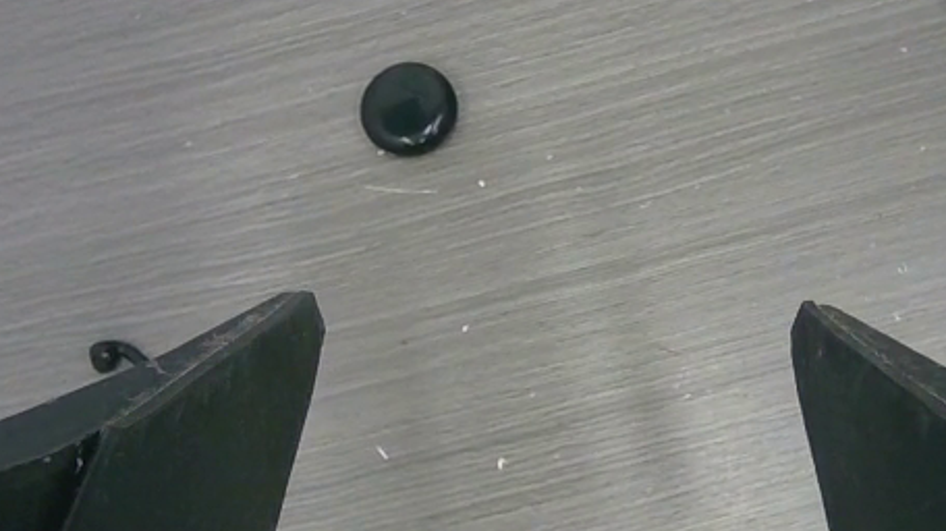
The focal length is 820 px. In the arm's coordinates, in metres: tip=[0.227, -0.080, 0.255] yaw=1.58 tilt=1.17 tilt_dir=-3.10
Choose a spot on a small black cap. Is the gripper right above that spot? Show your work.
Small black cap: at (409, 102)
Going straight down, the gripper lands at: (592, 405)
Error right in the image: about -0.089 m
Error up in the image: about 0.144 m
Image right, in the arm's axes = (cos(yaw), sin(yaw)) = (cos(1.58), sin(1.58)) = (-0.009, 1.000)
Image up, in the arm's axes = (-sin(yaw), cos(yaw)) = (-1.000, -0.009)
Move = error right * image right + error up * image up = -0.089 * (-0.009, 1.000) + 0.144 * (-1.000, -0.009) = (-0.143, -0.090) m
Goal = tip + move = (0.227, -0.080) + (-0.143, -0.090) = (0.084, -0.170) m
Distance to move = sqrt((-0.143)^2 + (-0.090)^2) = 0.169 m
Lined up (within 0.02 m)? 0.169 >= 0.02, so no
